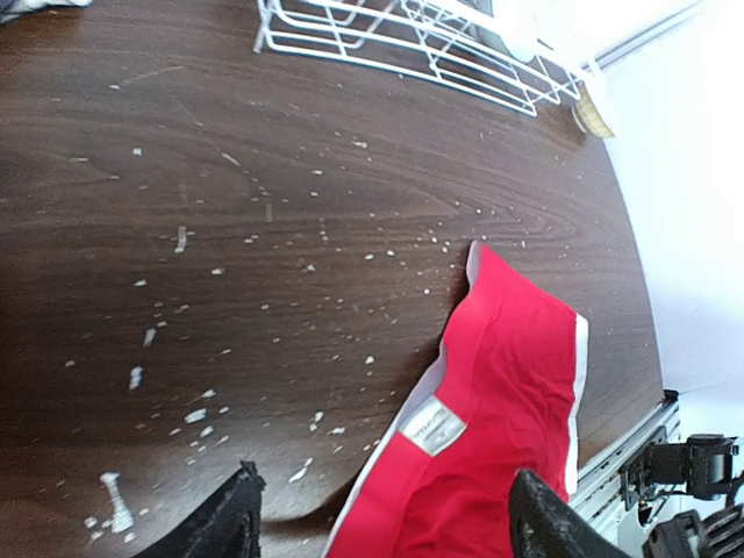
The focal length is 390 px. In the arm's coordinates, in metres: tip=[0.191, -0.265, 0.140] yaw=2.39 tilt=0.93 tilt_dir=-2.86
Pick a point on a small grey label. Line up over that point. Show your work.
Small grey label: at (433, 427)
Spot straight below the gripper: (255, 448)
Offset right in the picture: about 0.120 m
Offset up in the picture: about 0.014 m
Picture right, in the arm's axes = (cos(yaw), sin(yaw)) = (cos(2.39), sin(2.39)) = (-0.731, 0.683)
Picture up, in the arm's axes = (-sin(yaw), cos(yaw)) = (-0.683, -0.731)
Move = offset right * picture right + offset up * picture up = 0.120 * (-0.731, 0.683) + 0.014 * (-0.683, -0.731) = (-0.097, 0.072) m
New position = tip + move = (0.191, -0.265) + (-0.097, 0.072) = (0.094, -0.193) m
Distance to move = sqrt((-0.097)^2 + 0.072^2) = 0.121 m
Lined up to begin with (within 0.02 m)? 0.121 >= 0.02, so no
